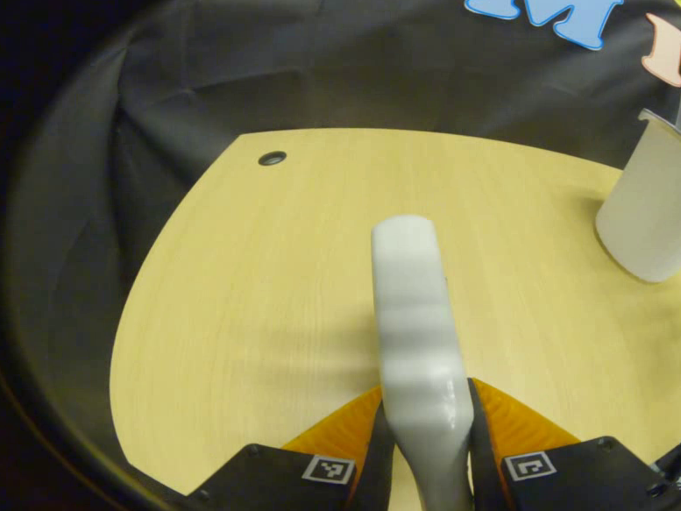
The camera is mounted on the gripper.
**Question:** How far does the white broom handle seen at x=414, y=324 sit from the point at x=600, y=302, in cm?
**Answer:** 31.3 centimeters.

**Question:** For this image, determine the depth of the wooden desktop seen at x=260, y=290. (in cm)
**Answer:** 30.8 centimeters.

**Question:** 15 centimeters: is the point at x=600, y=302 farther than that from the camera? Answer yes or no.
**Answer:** Yes.

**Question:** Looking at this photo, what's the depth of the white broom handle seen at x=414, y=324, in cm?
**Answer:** 11.4 centimeters.

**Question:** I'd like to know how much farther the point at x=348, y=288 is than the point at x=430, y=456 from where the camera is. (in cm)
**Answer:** 21.5 centimeters.

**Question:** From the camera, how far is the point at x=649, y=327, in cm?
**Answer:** 18.5 centimeters.

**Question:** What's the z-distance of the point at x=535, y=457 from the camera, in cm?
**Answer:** 4.7 centimeters.

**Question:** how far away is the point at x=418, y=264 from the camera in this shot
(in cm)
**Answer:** 12.9 centimeters.

